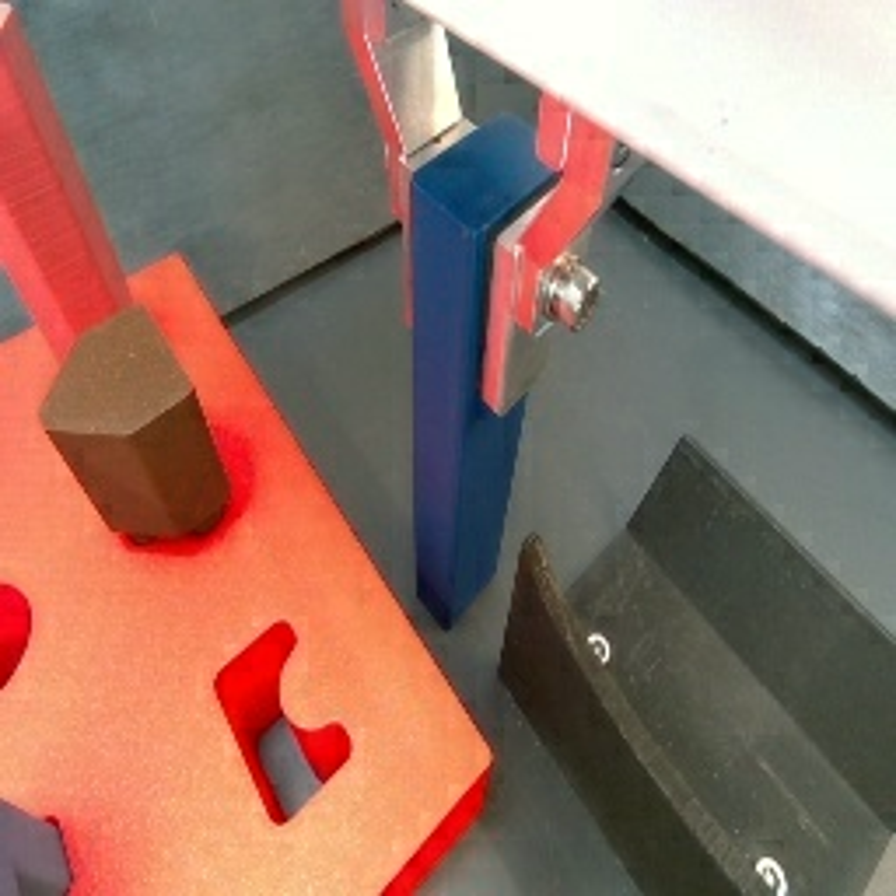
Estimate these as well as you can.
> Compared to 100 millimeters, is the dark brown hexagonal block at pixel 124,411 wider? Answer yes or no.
no
